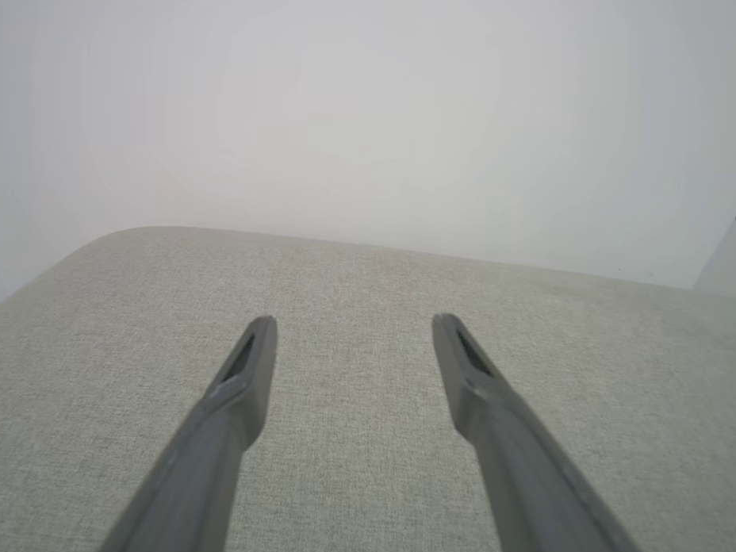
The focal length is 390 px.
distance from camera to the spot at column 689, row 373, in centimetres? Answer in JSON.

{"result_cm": 35.3}

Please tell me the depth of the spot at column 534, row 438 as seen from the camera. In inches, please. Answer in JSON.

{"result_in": 2.7}

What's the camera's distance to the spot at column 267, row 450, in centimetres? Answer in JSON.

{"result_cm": 23.8}

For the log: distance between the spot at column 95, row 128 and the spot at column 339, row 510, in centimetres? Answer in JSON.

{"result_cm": 69.3}

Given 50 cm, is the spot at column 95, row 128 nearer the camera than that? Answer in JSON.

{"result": false}

